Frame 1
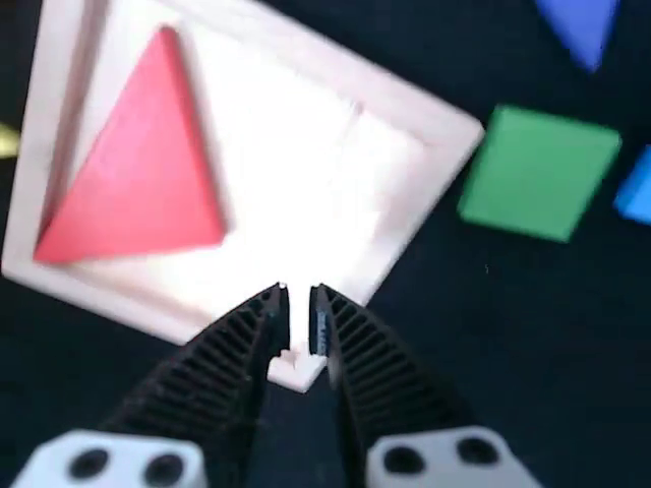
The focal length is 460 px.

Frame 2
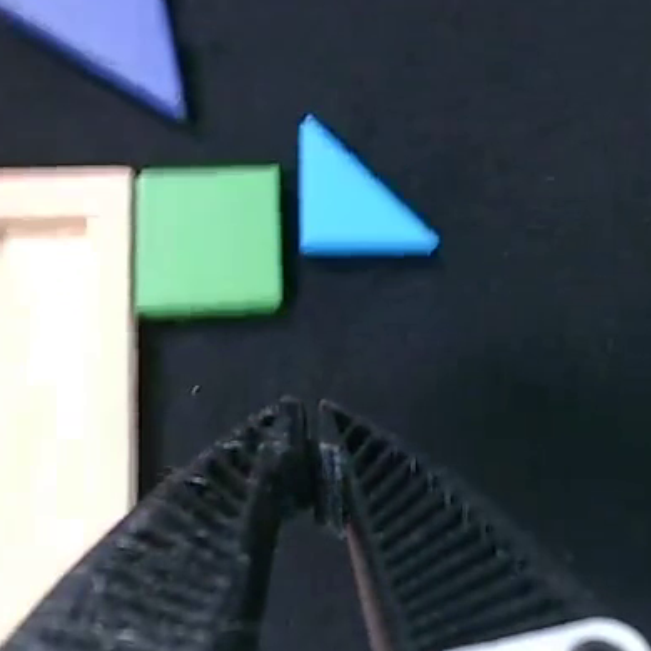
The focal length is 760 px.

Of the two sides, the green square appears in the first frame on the right.
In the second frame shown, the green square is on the left.
